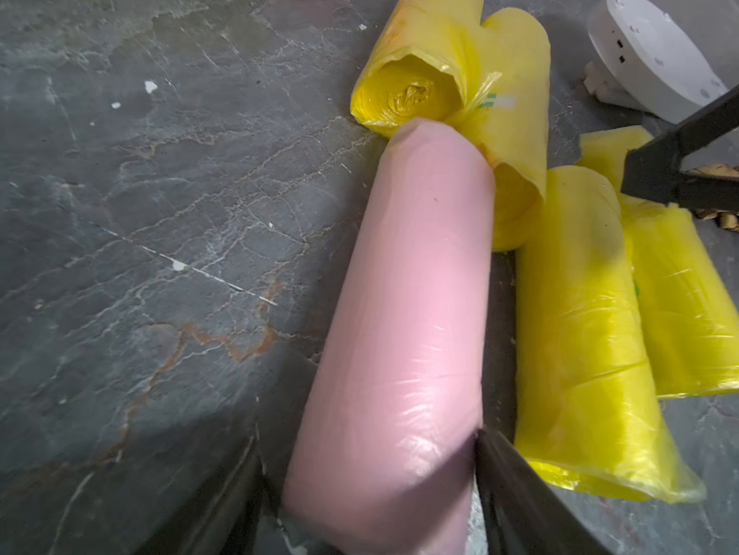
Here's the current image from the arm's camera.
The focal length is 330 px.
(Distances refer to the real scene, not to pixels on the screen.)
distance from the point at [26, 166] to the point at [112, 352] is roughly 0.066 m
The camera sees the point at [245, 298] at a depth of 0.119 m.
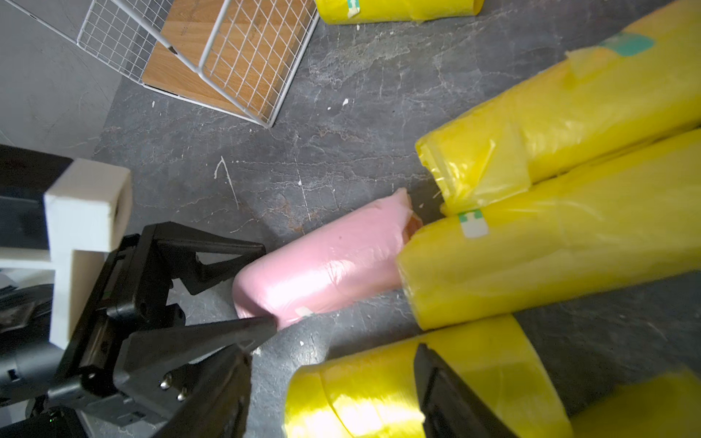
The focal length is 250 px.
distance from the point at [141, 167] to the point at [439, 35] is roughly 0.399 m
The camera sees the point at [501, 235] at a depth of 0.108 m.
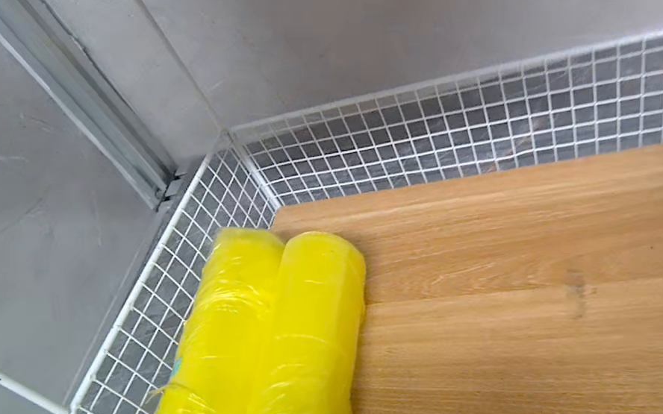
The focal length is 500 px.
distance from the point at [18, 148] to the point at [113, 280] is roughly 0.132 m
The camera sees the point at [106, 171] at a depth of 0.568 m.
